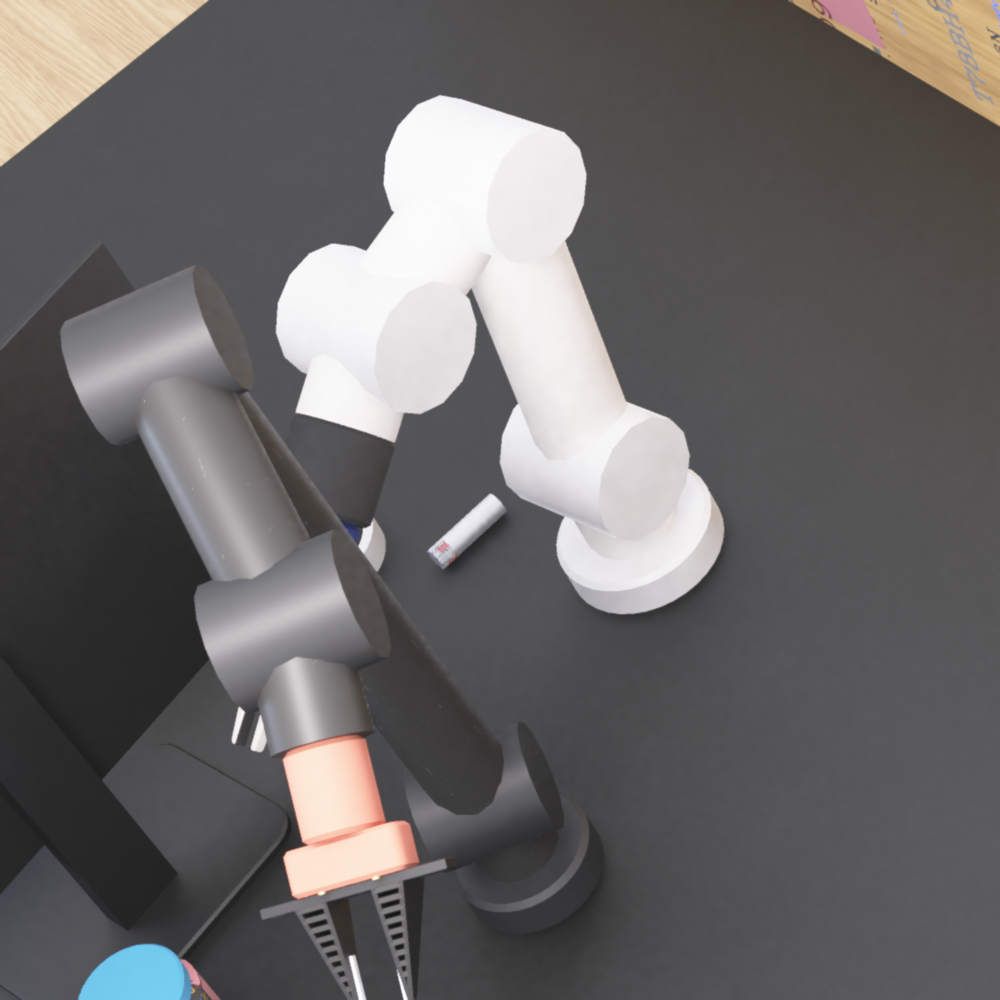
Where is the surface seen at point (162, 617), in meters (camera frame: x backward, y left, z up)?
(-2.450, 0.238, -0.083)

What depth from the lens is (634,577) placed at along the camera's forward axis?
247.5cm

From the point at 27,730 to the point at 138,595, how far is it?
0.432 ft

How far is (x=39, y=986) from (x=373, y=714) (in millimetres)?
435

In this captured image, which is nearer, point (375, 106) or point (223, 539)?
point (223, 539)

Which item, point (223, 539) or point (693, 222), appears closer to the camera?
point (223, 539)

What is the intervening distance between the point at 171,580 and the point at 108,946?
27.0 cm

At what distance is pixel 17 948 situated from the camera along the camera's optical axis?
251.8cm

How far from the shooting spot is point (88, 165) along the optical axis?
3120 millimetres

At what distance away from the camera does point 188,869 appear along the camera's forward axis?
250.1 centimetres

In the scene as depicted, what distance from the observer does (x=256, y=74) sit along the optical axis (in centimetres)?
310.7

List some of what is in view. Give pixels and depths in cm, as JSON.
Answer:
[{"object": "battery", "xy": [467, 531], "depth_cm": 260.2}]

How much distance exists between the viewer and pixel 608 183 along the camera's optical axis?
2818 mm

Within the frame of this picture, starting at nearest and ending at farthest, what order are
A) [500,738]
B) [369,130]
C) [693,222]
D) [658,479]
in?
1. [500,738]
2. [658,479]
3. [693,222]
4. [369,130]

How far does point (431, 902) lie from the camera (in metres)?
2.40

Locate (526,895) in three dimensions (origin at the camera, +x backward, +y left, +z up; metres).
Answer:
(-2.327, -0.018, -0.265)

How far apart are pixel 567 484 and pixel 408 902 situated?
1.976 feet

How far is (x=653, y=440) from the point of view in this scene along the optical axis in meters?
2.42
